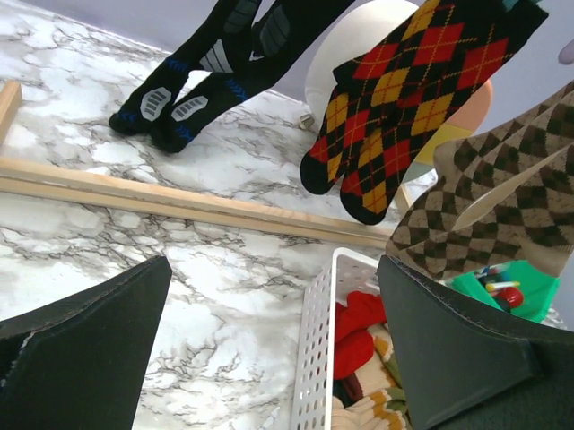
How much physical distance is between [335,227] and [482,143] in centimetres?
20.7

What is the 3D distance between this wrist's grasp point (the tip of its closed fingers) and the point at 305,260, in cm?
32.9

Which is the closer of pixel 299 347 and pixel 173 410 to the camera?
pixel 173 410

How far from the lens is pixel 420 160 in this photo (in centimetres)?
57.3

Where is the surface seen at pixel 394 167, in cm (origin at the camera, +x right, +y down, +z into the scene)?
(12.7, -6.3, 42.7)

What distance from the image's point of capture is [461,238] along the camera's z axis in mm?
360

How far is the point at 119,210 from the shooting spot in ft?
1.280

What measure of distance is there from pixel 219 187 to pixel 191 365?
0.764 ft

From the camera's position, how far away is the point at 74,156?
0.402 meters

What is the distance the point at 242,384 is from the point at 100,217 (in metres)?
0.231

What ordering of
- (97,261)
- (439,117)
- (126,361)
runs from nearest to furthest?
(126,361), (97,261), (439,117)

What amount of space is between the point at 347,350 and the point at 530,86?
0.737 m

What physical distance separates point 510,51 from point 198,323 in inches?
15.83

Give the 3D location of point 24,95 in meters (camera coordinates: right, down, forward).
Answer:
(-0.319, -0.149, 0.417)

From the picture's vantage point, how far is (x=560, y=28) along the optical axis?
2.141 feet

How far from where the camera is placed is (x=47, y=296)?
0.311 m

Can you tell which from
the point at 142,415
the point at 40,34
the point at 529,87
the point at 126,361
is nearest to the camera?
the point at 126,361

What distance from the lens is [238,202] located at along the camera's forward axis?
421 millimetres

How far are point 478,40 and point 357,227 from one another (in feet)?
0.857

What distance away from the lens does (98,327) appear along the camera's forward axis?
93 millimetres

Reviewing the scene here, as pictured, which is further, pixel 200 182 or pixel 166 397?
pixel 200 182

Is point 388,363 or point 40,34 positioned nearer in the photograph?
point 388,363

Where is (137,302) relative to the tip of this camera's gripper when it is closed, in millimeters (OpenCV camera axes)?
(-44, 9, -33)

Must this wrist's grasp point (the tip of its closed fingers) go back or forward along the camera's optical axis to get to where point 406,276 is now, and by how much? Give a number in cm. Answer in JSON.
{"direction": "back", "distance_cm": 3.4}

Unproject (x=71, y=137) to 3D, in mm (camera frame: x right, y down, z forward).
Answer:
(-260, -98, 414)

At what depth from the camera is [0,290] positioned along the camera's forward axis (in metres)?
0.298

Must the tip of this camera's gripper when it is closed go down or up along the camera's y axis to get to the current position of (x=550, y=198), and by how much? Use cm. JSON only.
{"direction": "up", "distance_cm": 3.6}
